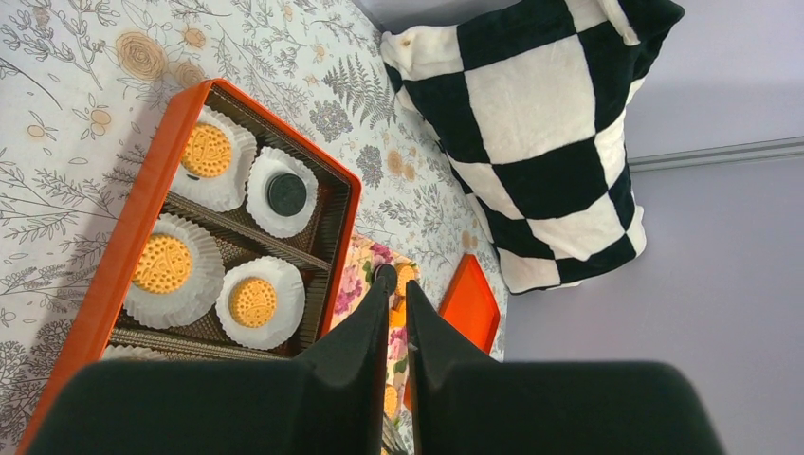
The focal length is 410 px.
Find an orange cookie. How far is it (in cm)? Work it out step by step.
Pixel: (252, 302)
Endpoints: (253, 278), (253, 327)
Size in the image = 327 − 278 = 49 px
Actual size ≈ 4.8 cm
Distance from the camera = focal length × actual size ÷ size in the image = 410 × 4.8 ÷ 49 = 40.2 cm
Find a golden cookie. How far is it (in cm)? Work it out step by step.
Pixel: (163, 270)
Endpoints: (154, 293), (176, 239)
Size in the image = √((176 − 154)² + (293 − 239)²) = 58 px
Actual size ≈ 4.6 cm
Distance from the camera = focal length × actual size ÷ size in the image = 410 × 4.6 ÷ 58 = 32.5 cm
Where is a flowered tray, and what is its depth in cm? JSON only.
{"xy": [367, 255], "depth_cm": 55.6}
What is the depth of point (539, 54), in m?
0.531
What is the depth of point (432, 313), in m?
0.105
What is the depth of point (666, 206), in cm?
91.2
